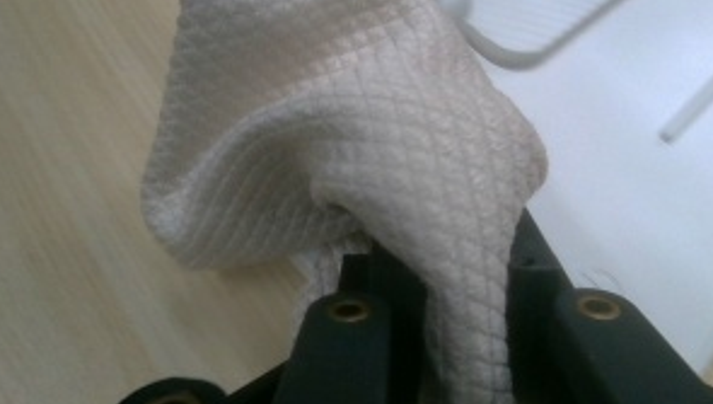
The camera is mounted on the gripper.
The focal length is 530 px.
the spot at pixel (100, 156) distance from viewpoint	145 millimeters
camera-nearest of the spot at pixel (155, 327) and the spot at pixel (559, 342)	The spot at pixel (559, 342)
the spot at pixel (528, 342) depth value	74 millimeters
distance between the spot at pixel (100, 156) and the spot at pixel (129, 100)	19 millimeters
